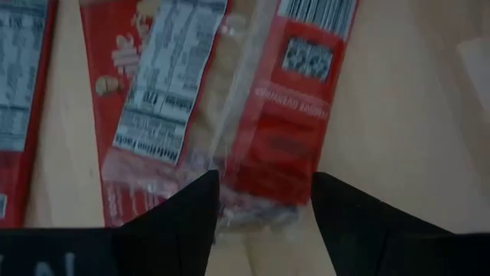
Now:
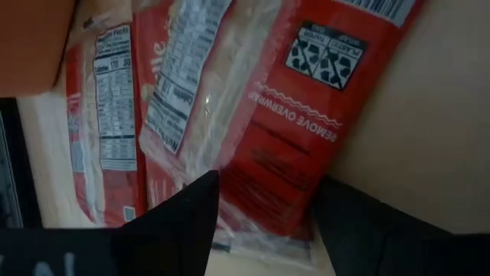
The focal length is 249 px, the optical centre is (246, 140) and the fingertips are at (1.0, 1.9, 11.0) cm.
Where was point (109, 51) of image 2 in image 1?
[8, 3]
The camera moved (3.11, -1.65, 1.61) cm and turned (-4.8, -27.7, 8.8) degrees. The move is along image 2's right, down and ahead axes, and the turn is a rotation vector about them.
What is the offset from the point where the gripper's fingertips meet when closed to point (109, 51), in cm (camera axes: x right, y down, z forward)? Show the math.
In image 1: (8, 3)
Lens distortion: small
With the camera's turn undone = (8, 3) rotated by (4.8, 27.7, -8.8) degrees = (156, 38)
Shift in x = 156 - 109 = 47 px
Pixels from centre = 156 - 246 = -90 px
Depth = (focal length × move right - pixels from centre × move ahead) / shift = (249 × 3.11 - (-90) × 1.61) / 47 = (774.39 - (-144.9)) / 47 = 919.29 / 47 = 19.6 cm
Right of the camera ≈ -11.0 cm
Down from the camera ≈ -7.1 cm
Offset = (right, down, depth) - fingertips = (-11.0, -7.1, 19.6) - (1.0, 1.9, 11.0) = (-12.0, -9.0, 8.6) cm
Between the fingers? no
